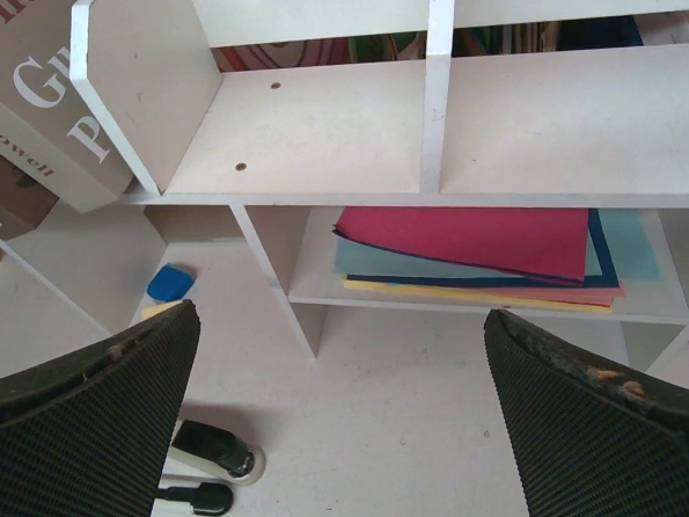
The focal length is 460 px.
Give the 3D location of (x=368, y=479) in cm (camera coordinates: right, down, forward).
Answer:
(2.2, 20.1, 41.3)

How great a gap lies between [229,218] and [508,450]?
43.4 centimetres

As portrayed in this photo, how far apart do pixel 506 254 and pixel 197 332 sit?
0.286m

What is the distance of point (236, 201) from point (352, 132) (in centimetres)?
9.2

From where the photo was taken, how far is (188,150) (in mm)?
337

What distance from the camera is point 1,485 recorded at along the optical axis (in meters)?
0.066

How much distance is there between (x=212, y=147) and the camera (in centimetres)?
33.3

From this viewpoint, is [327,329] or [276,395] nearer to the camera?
[276,395]

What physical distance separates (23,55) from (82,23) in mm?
42

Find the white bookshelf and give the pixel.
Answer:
(324, 130)

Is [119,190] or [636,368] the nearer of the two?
[119,190]

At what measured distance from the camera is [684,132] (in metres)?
0.268

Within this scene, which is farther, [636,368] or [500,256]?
[636,368]

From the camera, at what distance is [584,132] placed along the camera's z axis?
282 millimetres

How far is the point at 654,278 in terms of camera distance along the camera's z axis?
0.349 m

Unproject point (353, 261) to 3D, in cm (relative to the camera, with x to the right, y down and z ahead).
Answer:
(0.8, 0.2, 39.4)

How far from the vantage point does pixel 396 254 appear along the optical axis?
391 millimetres

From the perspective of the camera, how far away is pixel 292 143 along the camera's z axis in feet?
1.058
